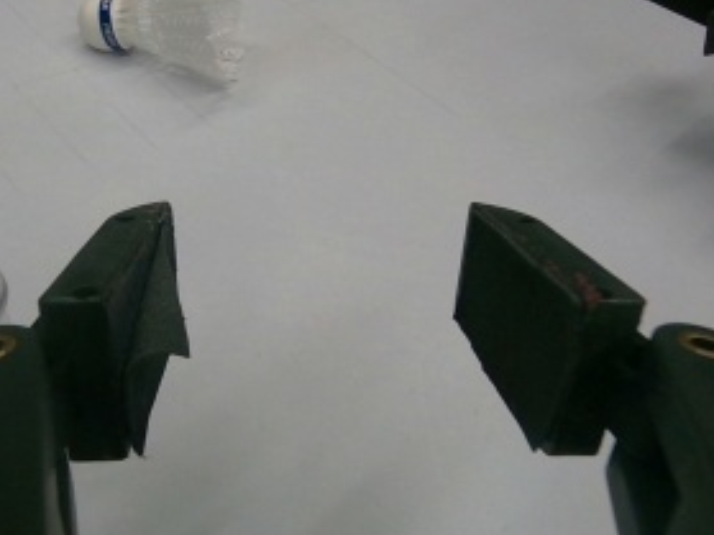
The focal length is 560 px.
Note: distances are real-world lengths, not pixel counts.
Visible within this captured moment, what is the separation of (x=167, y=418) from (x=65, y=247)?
0.104m

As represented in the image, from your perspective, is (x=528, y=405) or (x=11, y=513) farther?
(x=528, y=405)

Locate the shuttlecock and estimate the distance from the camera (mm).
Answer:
(165, 14), 355 mm

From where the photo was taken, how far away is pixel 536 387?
93mm

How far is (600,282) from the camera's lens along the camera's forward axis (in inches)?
3.47

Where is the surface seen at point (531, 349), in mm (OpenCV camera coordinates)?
(28, 13, 94)

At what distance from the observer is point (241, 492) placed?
0.732 ft

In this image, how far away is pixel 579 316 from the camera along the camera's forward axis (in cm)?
8.3

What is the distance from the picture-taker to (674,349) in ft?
0.259

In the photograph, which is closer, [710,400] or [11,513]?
[11,513]

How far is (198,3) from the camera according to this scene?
1.171 ft

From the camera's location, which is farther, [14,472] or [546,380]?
[546,380]

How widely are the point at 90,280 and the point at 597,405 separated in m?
0.079

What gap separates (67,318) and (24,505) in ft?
0.099

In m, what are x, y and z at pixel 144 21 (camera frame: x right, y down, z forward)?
(-0.140, -0.162, 0.354)

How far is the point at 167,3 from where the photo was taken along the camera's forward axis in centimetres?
35.4

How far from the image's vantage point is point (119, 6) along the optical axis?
13.80 inches

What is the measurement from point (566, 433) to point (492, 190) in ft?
1.003
